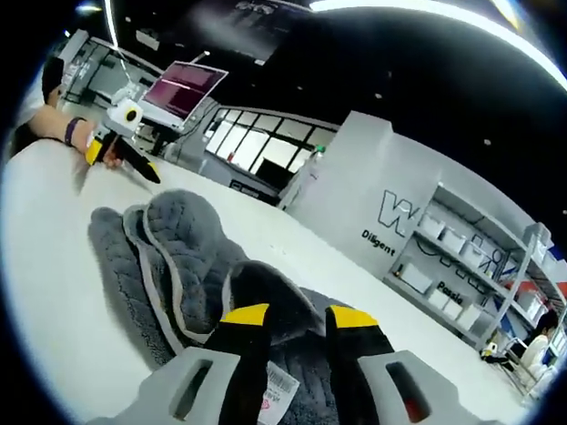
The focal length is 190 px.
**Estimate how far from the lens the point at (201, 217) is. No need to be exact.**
Maybe 20 cm.

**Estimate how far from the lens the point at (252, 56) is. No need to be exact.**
Maybe 47 cm.

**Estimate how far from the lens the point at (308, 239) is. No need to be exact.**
Maybe 80 cm.

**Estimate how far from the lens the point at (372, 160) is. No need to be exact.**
Maybe 250 cm.

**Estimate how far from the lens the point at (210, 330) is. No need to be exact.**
Maybe 11 cm.

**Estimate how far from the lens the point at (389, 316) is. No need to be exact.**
Maybe 39 cm.

